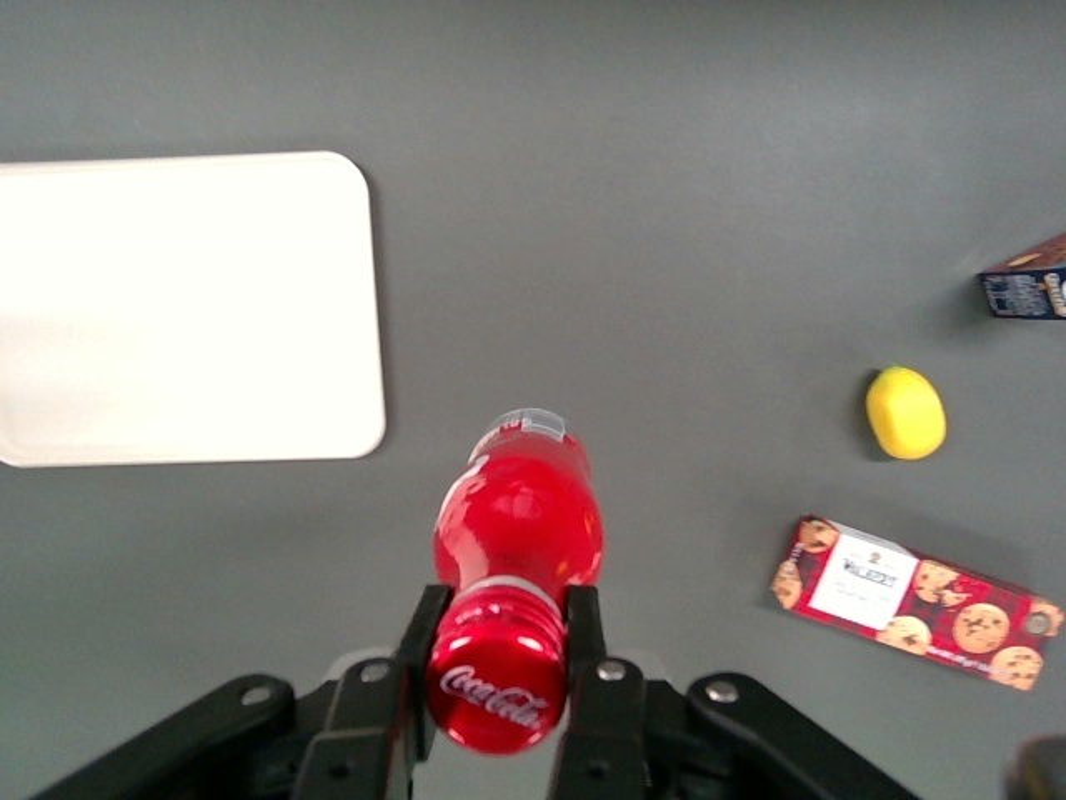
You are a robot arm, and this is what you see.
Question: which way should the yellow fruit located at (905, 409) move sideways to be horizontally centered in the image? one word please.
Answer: left

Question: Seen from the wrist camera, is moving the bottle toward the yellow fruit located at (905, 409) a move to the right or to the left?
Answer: right

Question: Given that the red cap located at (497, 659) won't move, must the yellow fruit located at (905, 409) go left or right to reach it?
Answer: left

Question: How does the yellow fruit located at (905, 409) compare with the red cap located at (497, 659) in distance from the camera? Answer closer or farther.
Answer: farther

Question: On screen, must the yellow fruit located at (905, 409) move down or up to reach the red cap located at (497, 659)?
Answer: down

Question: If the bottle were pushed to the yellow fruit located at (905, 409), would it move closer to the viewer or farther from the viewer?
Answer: farther

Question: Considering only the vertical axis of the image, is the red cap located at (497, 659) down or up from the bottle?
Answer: down

